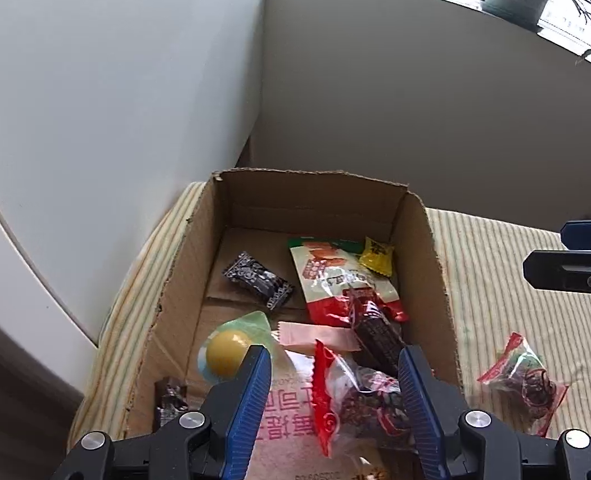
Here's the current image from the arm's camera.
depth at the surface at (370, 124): 28.2 inches
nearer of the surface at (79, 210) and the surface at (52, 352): the surface at (52, 352)
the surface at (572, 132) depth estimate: 24.1 inches
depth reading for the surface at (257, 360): 4.2 inches
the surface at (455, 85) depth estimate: 24.2 inches
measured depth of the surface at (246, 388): 3.6 inches
